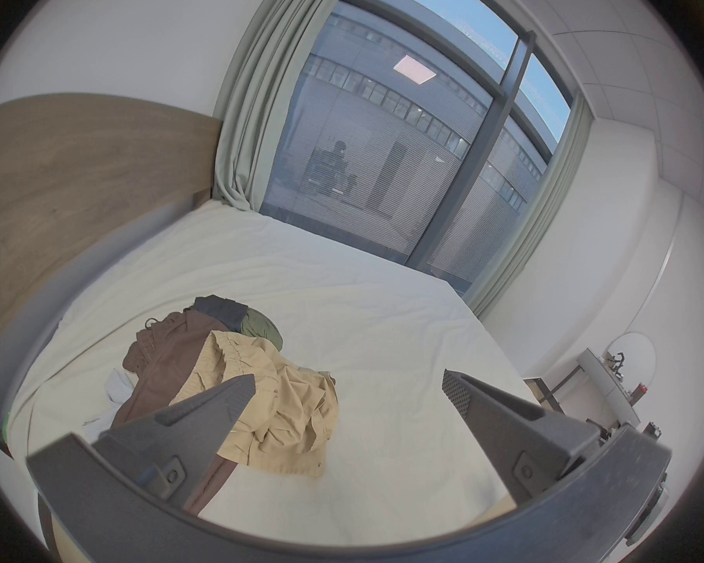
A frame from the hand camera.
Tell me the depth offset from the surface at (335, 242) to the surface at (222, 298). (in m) Depth difference is -0.82 m.
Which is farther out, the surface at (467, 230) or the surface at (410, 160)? I think the surface at (467, 230).
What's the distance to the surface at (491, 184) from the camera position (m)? The depth is 1.35 m.
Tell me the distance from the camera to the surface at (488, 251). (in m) Estimated at 1.70 m.
